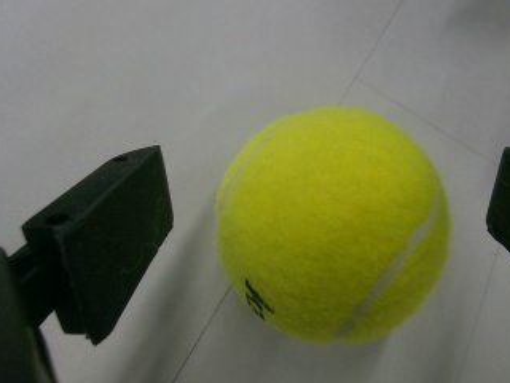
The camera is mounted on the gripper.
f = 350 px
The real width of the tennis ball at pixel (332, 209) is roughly 5.9 cm.
